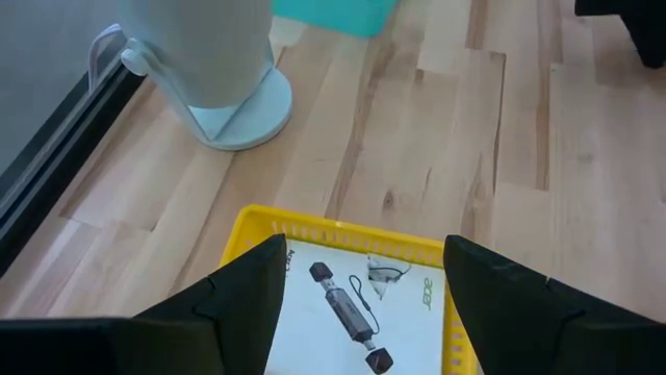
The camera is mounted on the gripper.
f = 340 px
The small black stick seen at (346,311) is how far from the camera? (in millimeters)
I'd estimate 208 mm.

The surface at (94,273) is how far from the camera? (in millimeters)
I'd estimate 263 mm.

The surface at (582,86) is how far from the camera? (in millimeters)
I'd estimate 329 mm.

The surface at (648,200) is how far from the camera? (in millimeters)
I'd estimate 274 mm.

